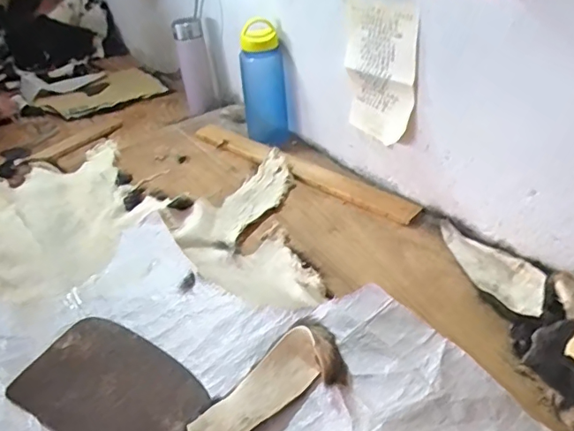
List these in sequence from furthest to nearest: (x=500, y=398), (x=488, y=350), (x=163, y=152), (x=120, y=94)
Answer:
(x=120, y=94) > (x=163, y=152) > (x=488, y=350) > (x=500, y=398)

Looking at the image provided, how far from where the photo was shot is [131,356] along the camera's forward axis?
0.57 metres

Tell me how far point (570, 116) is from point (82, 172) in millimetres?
748

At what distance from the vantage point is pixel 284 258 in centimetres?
68.7

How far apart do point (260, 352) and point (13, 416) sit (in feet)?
0.86

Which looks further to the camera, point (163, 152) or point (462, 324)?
point (163, 152)

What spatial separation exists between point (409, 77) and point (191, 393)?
1.572 ft

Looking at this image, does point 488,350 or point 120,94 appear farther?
point 120,94

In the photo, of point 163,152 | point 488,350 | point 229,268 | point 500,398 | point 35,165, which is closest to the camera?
point 500,398

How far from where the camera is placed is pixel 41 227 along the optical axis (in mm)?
781

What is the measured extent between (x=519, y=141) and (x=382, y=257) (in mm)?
229

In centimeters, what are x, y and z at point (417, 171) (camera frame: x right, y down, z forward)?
(19.4, -6.5, 73.9)

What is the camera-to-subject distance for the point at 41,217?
0.79m

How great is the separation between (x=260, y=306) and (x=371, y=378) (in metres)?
0.16

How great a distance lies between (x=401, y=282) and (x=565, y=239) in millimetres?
197

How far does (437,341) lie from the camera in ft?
1.74

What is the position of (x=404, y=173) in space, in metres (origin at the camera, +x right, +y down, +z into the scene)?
(0.181, -0.065, 0.765)

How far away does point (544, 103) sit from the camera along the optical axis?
20.97 inches

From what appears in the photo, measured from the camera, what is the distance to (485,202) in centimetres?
65.4

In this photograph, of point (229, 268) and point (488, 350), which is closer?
point (488, 350)

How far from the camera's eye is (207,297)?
632mm

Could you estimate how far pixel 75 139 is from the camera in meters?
1.21

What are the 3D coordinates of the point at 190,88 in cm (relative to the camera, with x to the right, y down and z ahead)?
(-24.0, -31.5, 123.4)
